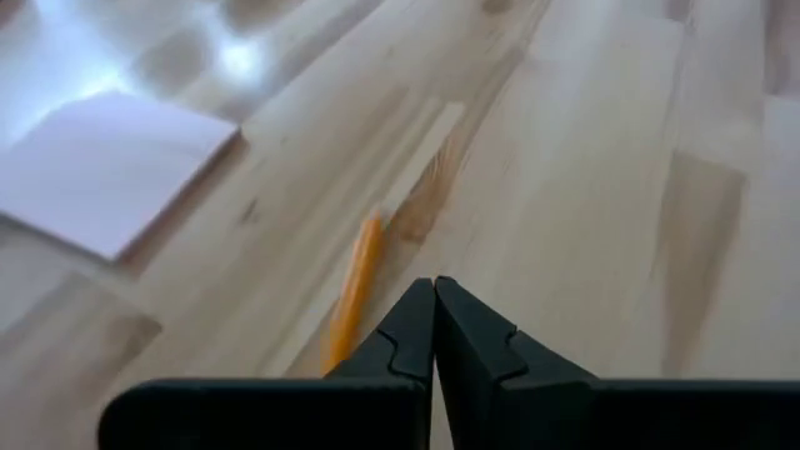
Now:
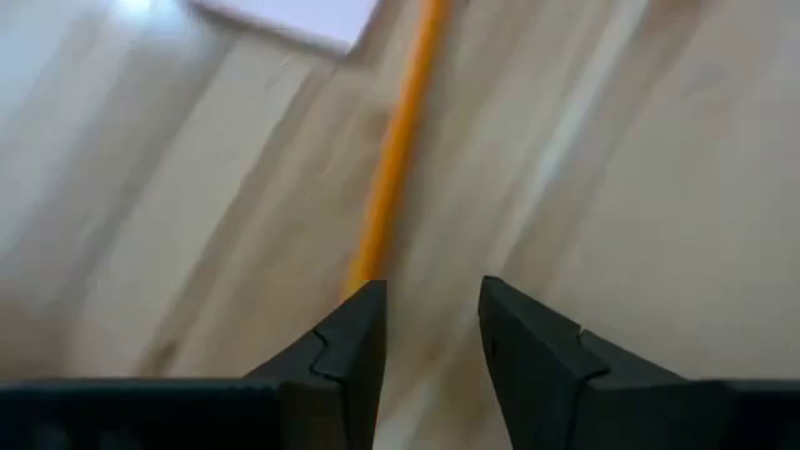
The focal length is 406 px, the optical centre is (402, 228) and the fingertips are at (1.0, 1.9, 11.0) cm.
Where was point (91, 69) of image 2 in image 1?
out of view
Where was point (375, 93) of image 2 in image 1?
[128, 298]
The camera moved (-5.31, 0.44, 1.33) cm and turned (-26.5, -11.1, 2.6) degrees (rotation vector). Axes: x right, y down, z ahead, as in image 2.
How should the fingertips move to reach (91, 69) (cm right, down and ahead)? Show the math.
In image 1: out of view, so can't triangulate
Depth by eye ≈ 14.2 cm
Right of the camera = (x − centre x) × depth / focal length = (91 − 402) × 14.2 / 406 = -10.9 cm
Down from the camera = (y − centre y) × depth / focal length = (69 − 228) × 14.2 / 406 = -5.6 cm
Offset = (right, down, depth) − fingertips = (-10.9, -5.6, 14.2) − (1.0, 1.9, 11.0) = (-11.9, -7.5, 3.2) cm
Is that point where the fingertips would close? no
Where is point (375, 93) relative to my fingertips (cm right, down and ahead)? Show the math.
In image 1: (128, 298)
Lens distortion: small
Corrected for the turn = (128, 298) rotated by (26.5, 11.1, -2.6) degrees = (226, 118)
Parallax in x = 226 − 375 = -149 px
Pixels from centre = 226 − 402 = -176 px
Depth = (focal length × move right − pixels from centre × move ahead) / parallax = (406 × (-5.31) − (-176) × 1.33) / (-149) = (-2155.86 − (-234.08)) / (-149) = -1921.78 / (-149) = 12.9 cm
Right of the camera = (x − centre x) × depth / focal length = (375 − 402) × 12.9 / 406 = -0.9 cm
Down from the camera = (y − centre y) × depth / focal length = (93 − 228) × 12.9 / 406 = -4.3 cm
Offset = (right, down, depth) − fingertips = (-0.9, -4.3, 12.9) − (1.0, 1.9, 11.0) = (-1.9, -6.2, 1.9) cm
Is that point where the fingertips would close? no
